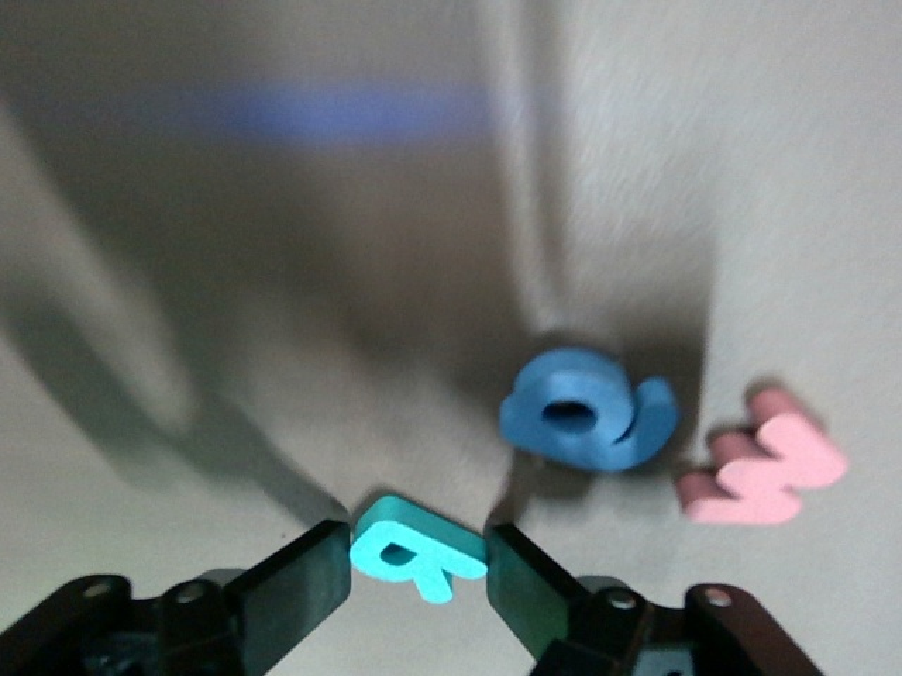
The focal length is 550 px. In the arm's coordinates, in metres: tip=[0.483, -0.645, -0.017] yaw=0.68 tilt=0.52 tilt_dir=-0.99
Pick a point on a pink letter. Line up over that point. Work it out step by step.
Pink letter: pixel (761, 469)
Where the gripper would land: (421, 550)
Error right in the image ≈ 0.076 m
Error up in the image ≈ 0.057 m
Image right, in the arm's axes = (cos(yaw), sin(yaw)) = (cos(0.68), sin(0.68)) = (0.778, 0.629)
Image up, in the arm's axes = (-sin(yaw), cos(yaw)) = (-0.629, 0.778)
Move = error right × image right + error up × image up = 0.076 × (0.778, 0.629) + 0.057 × (-0.629, 0.778) = (0.023, 0.092) m
New position = tip + move = (0.483, -0.645) + (0.023, 0.092) = (0.506, -0.553) m
Length of the move = √(0.023² + 0.092²) = 0.095 m
Already lined up (within 0.02 m)? 0.095 ≥ 0.02, so no
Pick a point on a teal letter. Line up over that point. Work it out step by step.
Teal letter: pixel (416, 548)
Where the gripper would land: (421, 550)
Error right in the image ≈ 0.001 m
Error up in the image ≈ 0.025 m
Image right, in the arm's axes = (cos(yaw), sin(yaw)) = (cos(0.68), sin(0.68)) = (0.778, 0.629)
Image up, in the arm's axes = (-sin(yaw), cos(yaw)) = (-0.629, 0.778)
Move = error right × image right + error up × image up = 0.001 × (0.778, 0.629) + 0.025 × (-0.629, 0.778) = (-0.015, 0.020) m
New position = tip + move = (0.483, -0.645) + (-0.015, 0.020) = (0.468, -0.625) m
Length of the move = √((-0.015)² + 0.020²) = 0.025 m
Already lined up (within 0.02 m)? 0.025 ≥ 0.02, so no
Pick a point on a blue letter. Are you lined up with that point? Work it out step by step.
Blue letter: pixel (588, 413)
Where the gripper would land: (421, 550)
Error right in the image ≈ 0.039 m
Error up in the image ≈ 0.069 m
Image right, in the arm's axes = (cos(yaw), sin(yaw)) = (cos(0.68), sin(0.68)) = (0.778, 0.629)
Image up, in the arm's axes = (-sin(yaw), cos(yaw)) = (-0.629, 0.778)
Move = error right × image right + error up × image up = 0.039 × (0.778, 0.629) + 0.069 × (-0.629, 0.778) = (-0.013, 0.078) m
New position = tip + move = (0.483, -0.645) + (-0.013, 0.078) = (0.470, -0.567) m
Length of the move = √((-0.013)² + 0.078²) = 0.079 m
Lined up (within 0.02 m)? 0.079 ≥ 0.02, so no
